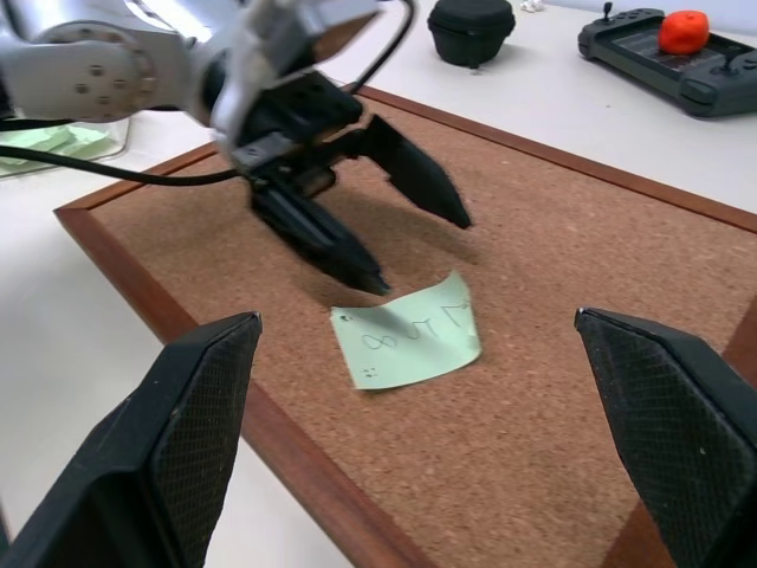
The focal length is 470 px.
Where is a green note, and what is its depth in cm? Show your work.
Location: (411, 340)
Edges: (343, 354), (474, 316)
Size in pixels = sqrt((474 - 343)**2 + (354 - 316)**2) = 136 px
True size ~ 6.7 cm
Depth = focal length * true size / size in pixels = 470 * 6.7 / 136 = 23.2 cm
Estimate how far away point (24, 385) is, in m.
0.225
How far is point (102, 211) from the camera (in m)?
0.327
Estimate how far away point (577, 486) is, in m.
0.170
